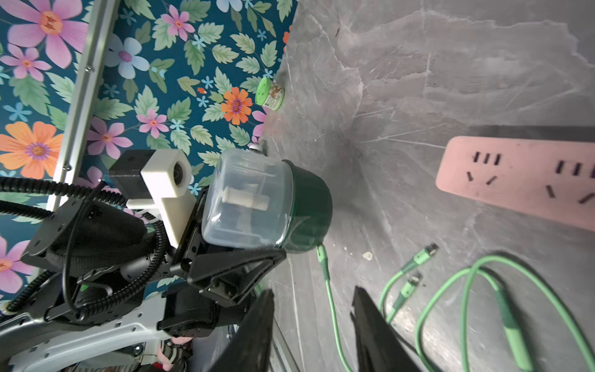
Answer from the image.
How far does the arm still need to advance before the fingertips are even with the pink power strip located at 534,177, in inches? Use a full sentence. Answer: In the pointing direction, the distance still to close between the jaws and the pink power strip located at 534,177 is 2.3 inches.
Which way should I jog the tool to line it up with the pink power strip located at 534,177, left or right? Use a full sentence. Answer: To reach the pink power strip located at 534,177, the hand has to go right.
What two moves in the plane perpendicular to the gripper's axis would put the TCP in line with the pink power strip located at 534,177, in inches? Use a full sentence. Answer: The alignment correction needed for the pink power strip located at 534,177 in the end effector's frame is 5.6 inches right and 1.2 inches up.
